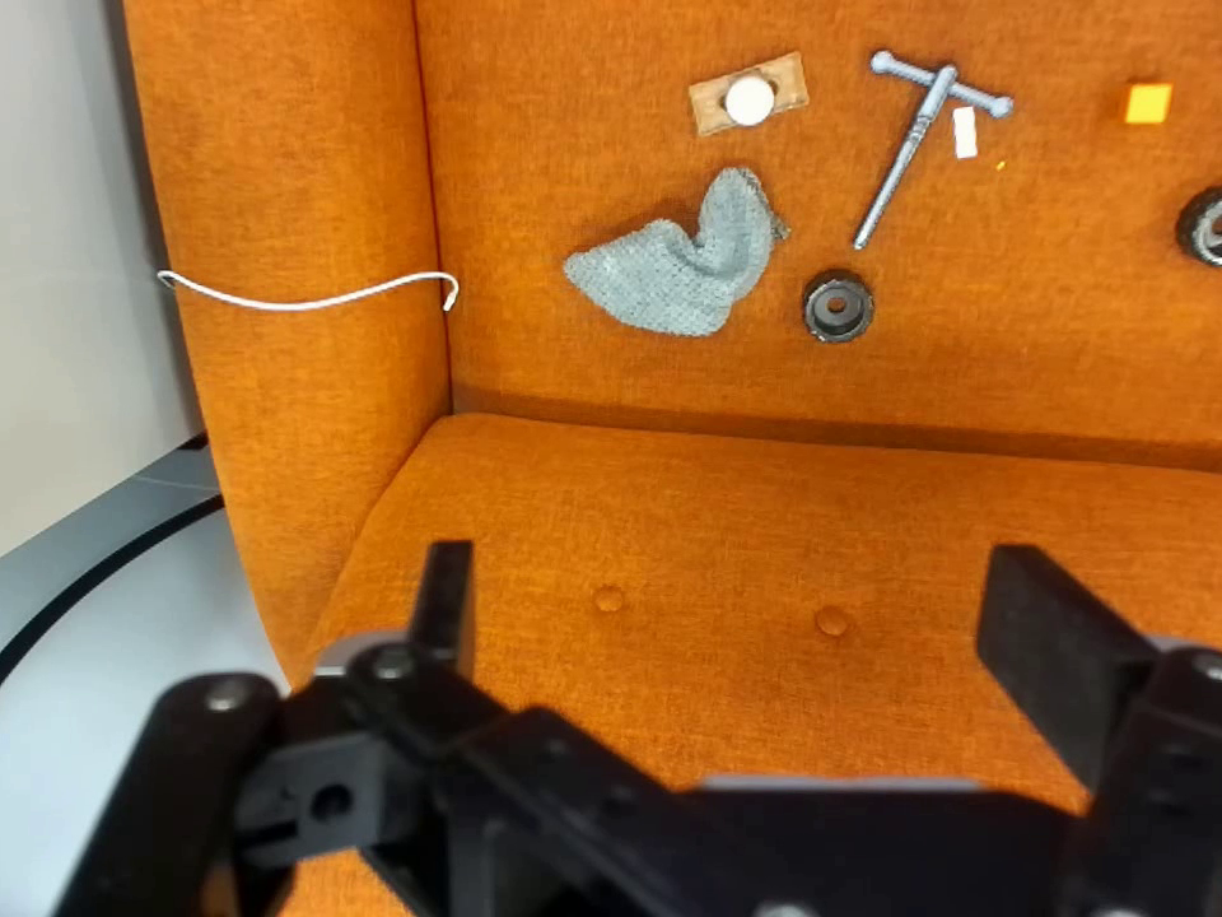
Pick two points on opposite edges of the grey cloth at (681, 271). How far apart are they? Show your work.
True span ≈ 17.1 cm
Opposite edges: (607, 314), (778, 218)
Span in the image = sqrt((778 - 607)^2 + (314 - 218)^2) = 196 px
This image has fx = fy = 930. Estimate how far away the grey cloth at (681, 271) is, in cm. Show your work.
Distance = focal length * true span / span in the image = 930 * 17.1 / 196 = 81.1 cm
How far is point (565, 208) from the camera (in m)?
0.88
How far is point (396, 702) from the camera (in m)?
0.11
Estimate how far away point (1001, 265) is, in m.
0.79
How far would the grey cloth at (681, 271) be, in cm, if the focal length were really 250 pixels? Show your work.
Distance = focal length * true span / span in the image = 250 * 17.1 / 196 = 21.8 cm
